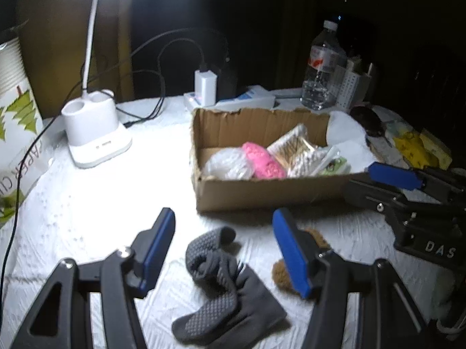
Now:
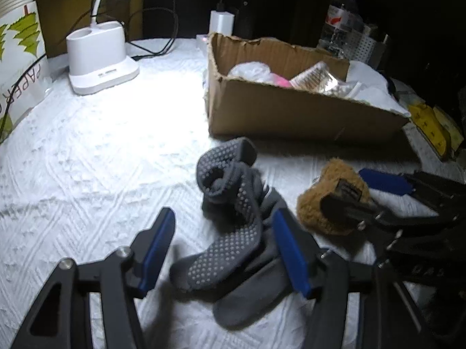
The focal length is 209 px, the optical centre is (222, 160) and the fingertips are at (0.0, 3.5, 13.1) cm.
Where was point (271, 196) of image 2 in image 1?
[245, 272]
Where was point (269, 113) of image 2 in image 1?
[245, 196]
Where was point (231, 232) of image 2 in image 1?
[216, 298]
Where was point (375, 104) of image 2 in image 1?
[351, 164]
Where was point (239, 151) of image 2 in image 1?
[218, 240]
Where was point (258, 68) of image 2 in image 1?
[234, 155]
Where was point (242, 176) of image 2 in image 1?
[220, 263]
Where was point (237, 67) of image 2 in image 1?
[216, 154]
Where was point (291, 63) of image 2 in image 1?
[271, 128]
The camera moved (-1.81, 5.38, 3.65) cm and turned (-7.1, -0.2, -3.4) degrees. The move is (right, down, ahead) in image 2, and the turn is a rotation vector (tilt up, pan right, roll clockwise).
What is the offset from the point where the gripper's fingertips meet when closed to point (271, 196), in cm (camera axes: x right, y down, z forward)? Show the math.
Same point in image 1: (245, 272)
Lens distortion: too large to triangulate
Depth by eye ≈ 13.5 cm
Right of the camera ≈ 3.3 cm
Down from the camera ≈ 2.4 cm
Offset = (right, down, depth) − fingertips = (3.3, 2.4, 13.5) − (0.0, 3.5, 13.1) = (3.3, -1.1, 0.4) cm
Would the fingertips close on that exact spot? maybe
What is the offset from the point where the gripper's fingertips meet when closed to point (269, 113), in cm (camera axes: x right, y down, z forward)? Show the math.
Same point in image 1: (245, 196)
Lens distortion: small
Corrected for the turn = (245, 196) rotated by (7.1, 0.2, 3.4) degrees = (244, 171)
Parallax in y = 171 − 113 = 58 px
Pixels from centre = 171 − 160 = 11 px
Depth = (focal length × move down − pixels from centre × move ahead) / parallax = (209 × 5.38 − 11 × 3.65) / 58 = (1124.42 − 40.15) / 58 = 1084.27 / 58 = 18.7 cm
Right of the camera ≈ 4.3 cm
Down from the camera ≈ -4.3 cm
Offset = (right, down, depth) − fingertips = (4.3, -4.3, 18.7) − (0.0, 3.5, 13.1) = (4.3, -7.8, 5.6) cm
Would the fingertips close on that exact spot? no
